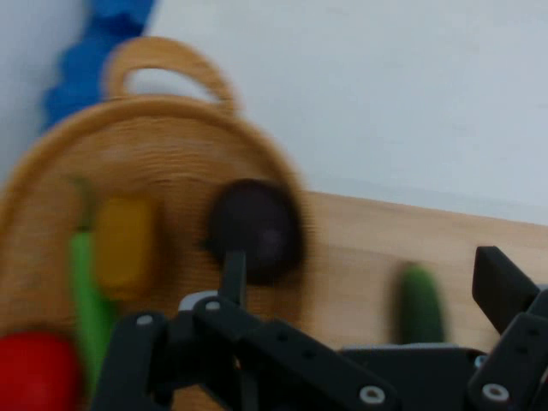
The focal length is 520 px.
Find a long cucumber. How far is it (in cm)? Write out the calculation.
Position in the image: (421, 303)
Edge pixels: (400, 304), (441, 304)
Size in the image = 441 − 400 = 41 px
Real size ≈ 3.0 cm
Distance = focal length × real size ÷ size in the image = 520 × 3.0 ÷ 41 = 38.0 cm
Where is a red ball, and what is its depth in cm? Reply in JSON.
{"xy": [30, 377], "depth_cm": 39.7}
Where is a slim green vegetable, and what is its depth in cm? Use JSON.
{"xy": [86, 292], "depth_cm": 42.4}
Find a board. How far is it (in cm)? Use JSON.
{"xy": [360, 248], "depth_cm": 43.7}
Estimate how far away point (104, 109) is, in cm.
41.8
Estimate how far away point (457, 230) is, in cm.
43.1
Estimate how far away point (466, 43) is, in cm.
49.0
